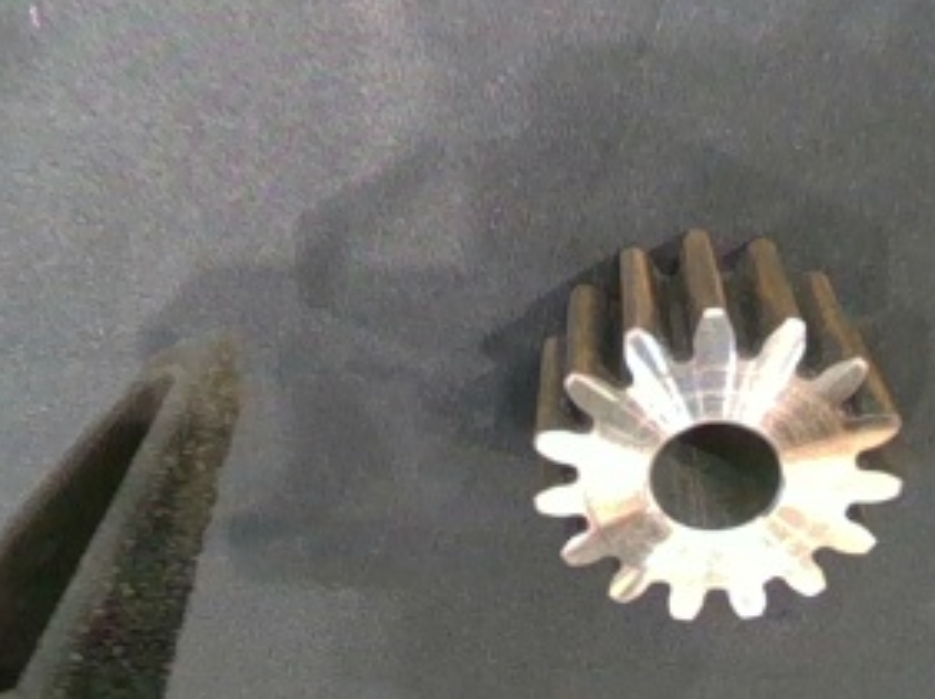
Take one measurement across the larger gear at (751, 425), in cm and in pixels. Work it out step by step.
Physical size ≈ 4.0 cm
Edge pixels: (538, 425), (900, 425)
Size in the image = 900 - 538 = 362 px
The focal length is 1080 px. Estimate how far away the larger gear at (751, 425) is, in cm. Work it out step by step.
Depth = focal length * physical size / size in the image = 1080 * 4.0 / 362 = 11.9 cm
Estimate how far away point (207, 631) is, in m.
0.17
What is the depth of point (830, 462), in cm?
12.1
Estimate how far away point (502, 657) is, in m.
0.17
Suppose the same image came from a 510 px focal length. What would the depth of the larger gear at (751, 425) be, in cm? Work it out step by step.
Depth = focal length * physical size / size in the image = 510 * 4.0 / 362 = 5.6 cm
